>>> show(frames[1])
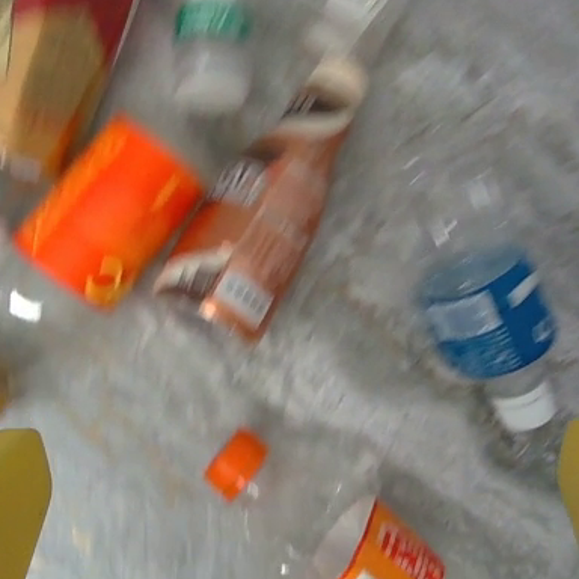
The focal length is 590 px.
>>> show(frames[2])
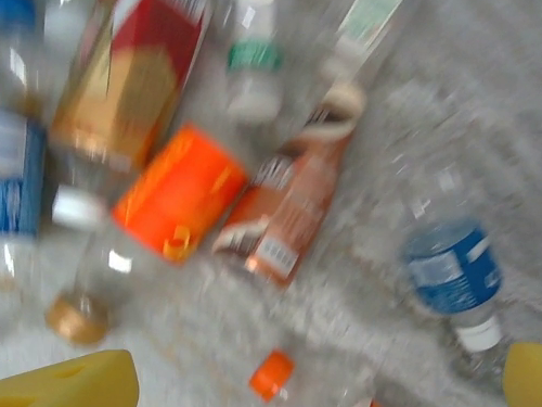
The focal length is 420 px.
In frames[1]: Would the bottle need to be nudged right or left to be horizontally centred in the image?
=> left
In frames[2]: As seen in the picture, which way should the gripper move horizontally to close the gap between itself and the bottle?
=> right
